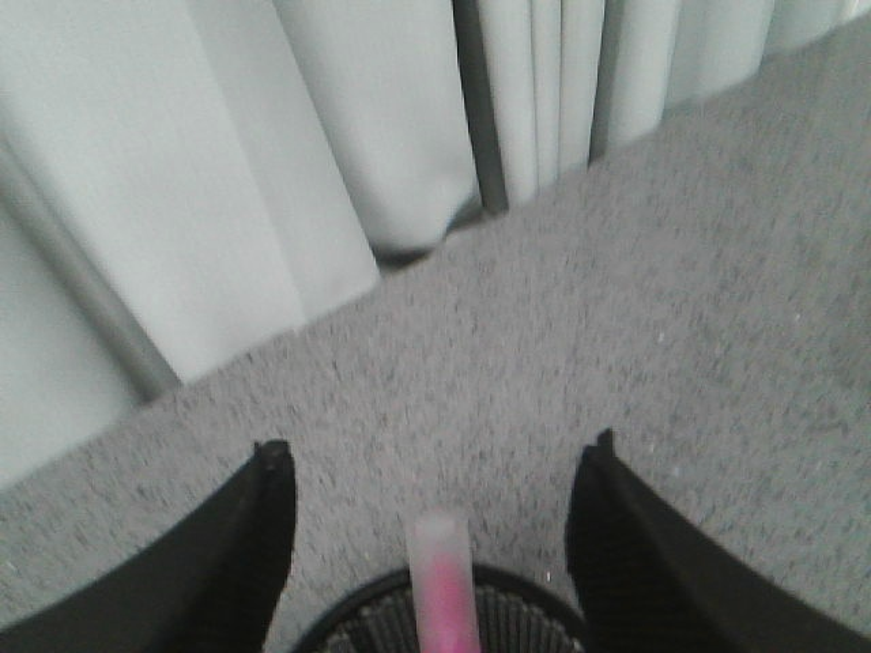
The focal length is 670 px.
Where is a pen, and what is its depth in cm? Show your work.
Position in the image: (445, 587)
Edges: (412, 585), (474, 579)
Size in pixels = √((474 − 412)² + (585 − 579)²) = 62 px
Real size ≈ 1.5 cm
Depth = focal length × real size ÷ size in pixels = 670 × 1.5 ÷ 62 = 16.2 cm
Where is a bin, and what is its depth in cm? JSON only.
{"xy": [511, 614], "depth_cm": 16.7}
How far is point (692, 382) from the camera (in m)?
0.327
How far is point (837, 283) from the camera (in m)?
0.368
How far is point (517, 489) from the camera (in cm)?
29.3
